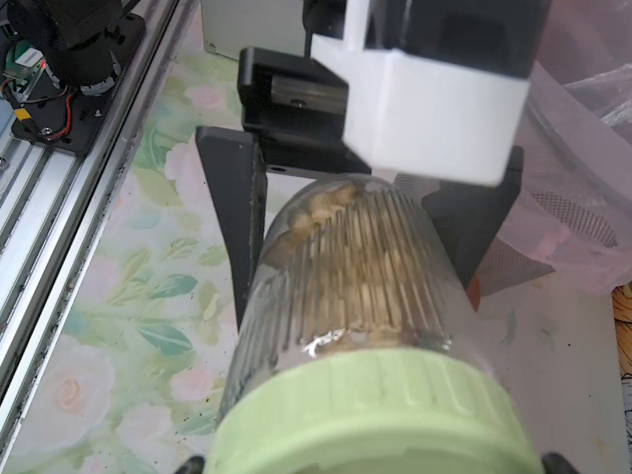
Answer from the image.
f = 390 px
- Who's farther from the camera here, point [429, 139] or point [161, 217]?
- point [161, 217]
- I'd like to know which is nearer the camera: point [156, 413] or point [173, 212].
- point [156, 413]
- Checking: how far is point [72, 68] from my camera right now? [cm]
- 45.2 centimetres
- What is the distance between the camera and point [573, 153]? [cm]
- 23.6 centimetres
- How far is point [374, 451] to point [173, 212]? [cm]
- 44.4 centimetres
